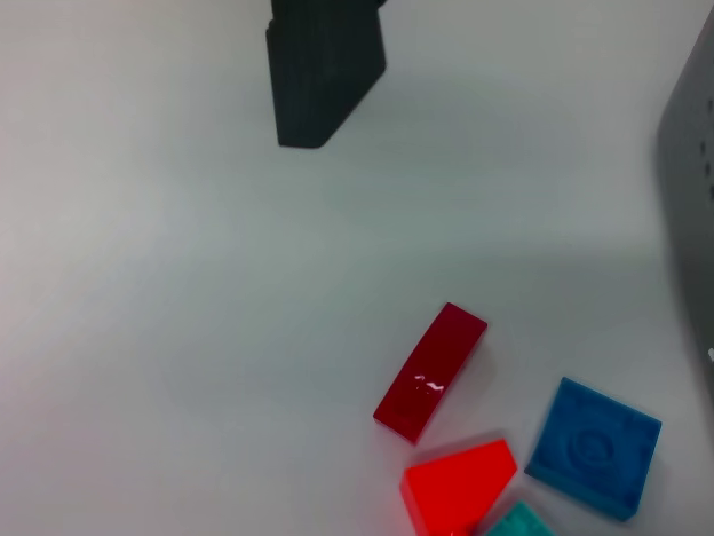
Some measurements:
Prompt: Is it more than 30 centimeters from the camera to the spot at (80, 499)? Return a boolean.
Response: false

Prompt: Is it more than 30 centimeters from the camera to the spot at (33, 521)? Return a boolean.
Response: false

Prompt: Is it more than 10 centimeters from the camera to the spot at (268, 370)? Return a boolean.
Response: true

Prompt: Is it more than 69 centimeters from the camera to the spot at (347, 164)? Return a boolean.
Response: false

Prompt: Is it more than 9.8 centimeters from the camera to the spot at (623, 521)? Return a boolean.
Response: true

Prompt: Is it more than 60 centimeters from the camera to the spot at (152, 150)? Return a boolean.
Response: false

